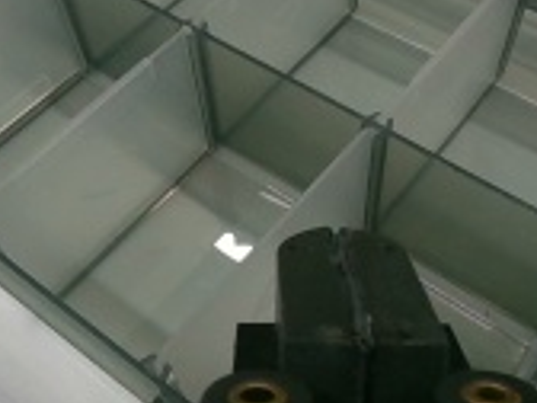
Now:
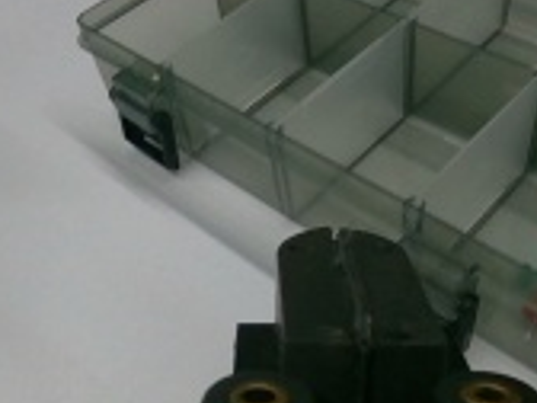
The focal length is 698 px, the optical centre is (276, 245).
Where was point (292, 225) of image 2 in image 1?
[40, 326]
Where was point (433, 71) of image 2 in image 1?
[238, 95]
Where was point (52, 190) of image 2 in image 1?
out of view
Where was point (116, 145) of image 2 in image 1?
out of view
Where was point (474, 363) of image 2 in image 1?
out of view
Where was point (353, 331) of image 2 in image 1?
on the gripper
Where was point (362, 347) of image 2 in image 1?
on the gripper
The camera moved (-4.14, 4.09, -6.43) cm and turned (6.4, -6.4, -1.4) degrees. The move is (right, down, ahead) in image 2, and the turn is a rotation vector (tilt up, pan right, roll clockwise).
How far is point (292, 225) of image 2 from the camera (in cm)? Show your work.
Match in image 1: (40, 326)
Lens distortion: small
Corrected for the turn = (40, 326) rotated by (-6.4, 6.4, 1.4) degrees = (118, 398)
Shift in x = 118 - 292 = -174 px
Pixels from centre = 118 - 276 = -158 px
Depth = (focal length * move right - pixels from centre * move ahead) / shift = (698 * (-4.14) - (-158) * (-6.43)) / (-174) = (-2889.72 - 1015.94) / (-174) = -3905.66 / (-174) = 22.4 cm
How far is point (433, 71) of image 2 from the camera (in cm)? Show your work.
Match in image 1: (238, 95)
Lens distortion: small
Corrected for the turn = (238, 95) rotated by (-6.4, 6.4, 1.4) degrees = (319, 175)
Shift in x = 319 - 433 = -114 px
Pixels from centre = 319 - 276 = 43 px
Depth = (focal length * move right - pixels from centre * move ahead) / shift = (698 * (-4.14) - 43 * (-6.43)) / (-114) = (-2889.72 - (-276.49)) / (-114) = -2613.23 / (-114) = 22.9 cm
